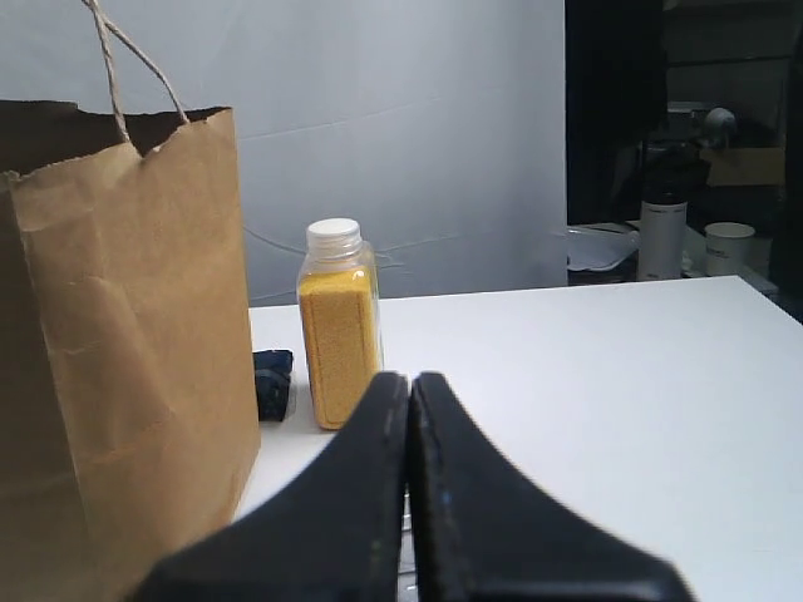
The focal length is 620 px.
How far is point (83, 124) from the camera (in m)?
0.401
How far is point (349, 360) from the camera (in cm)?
48.1
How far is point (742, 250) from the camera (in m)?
1.054
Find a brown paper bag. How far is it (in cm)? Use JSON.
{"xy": [129, 432], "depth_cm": 28.5}
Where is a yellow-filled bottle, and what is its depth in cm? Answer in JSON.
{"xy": [339, 294], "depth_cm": 46.2}
